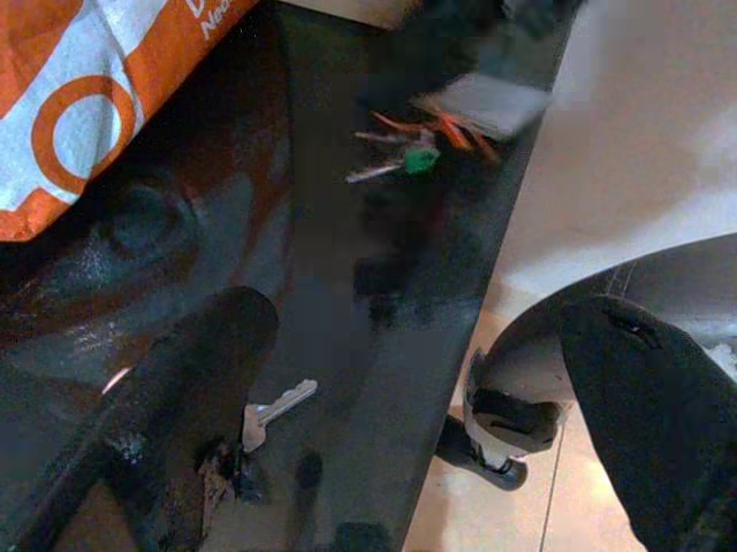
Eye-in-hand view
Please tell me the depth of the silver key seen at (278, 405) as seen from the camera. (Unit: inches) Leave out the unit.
7.6

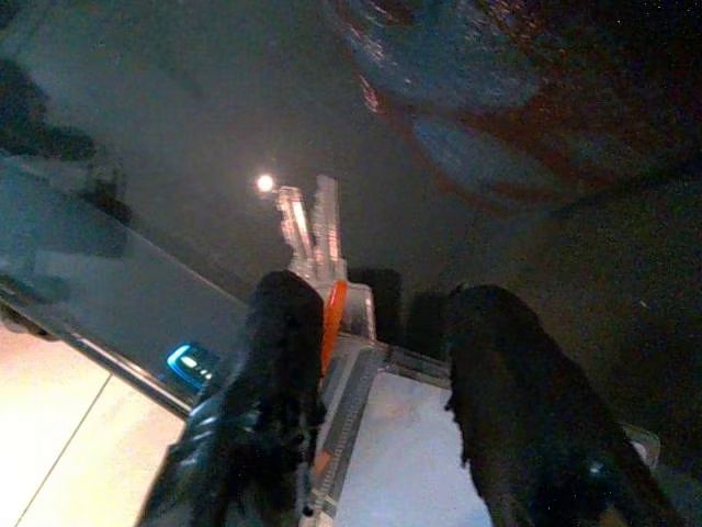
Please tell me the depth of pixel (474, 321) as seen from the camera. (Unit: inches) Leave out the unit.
3.2

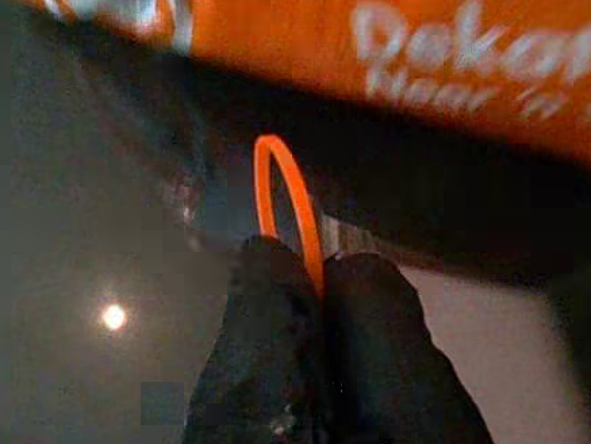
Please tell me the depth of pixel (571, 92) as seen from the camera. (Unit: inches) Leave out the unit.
5.3

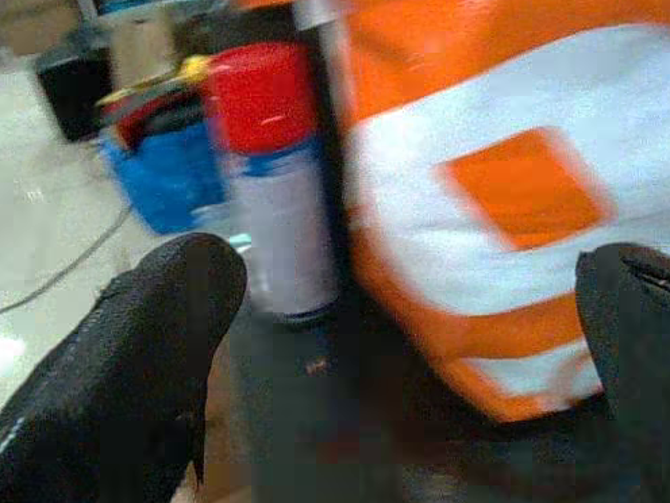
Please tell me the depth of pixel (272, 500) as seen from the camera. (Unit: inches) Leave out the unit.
13.6

